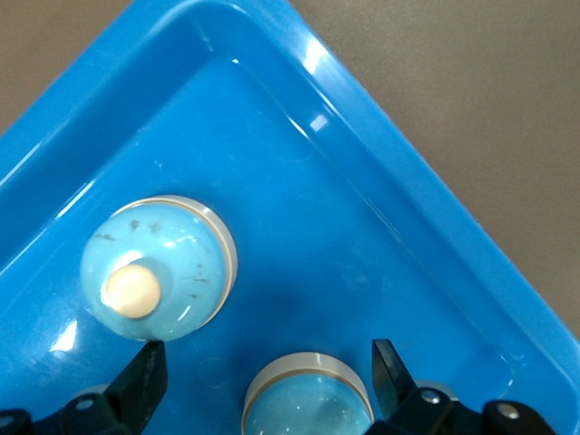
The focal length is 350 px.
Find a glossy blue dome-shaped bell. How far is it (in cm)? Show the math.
Position in the image: (159, 266)
Edges: (82, 268), (236, 268)
Apparent span = 236 - 82 = 154 px
True span ≈ 6.1 cm
Depth = focal length * true span / apparent span = 350 * 6.1 / 154 = 13.9 cm
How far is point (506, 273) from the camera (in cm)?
13.9
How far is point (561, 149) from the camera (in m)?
0.164
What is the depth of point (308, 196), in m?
0.164
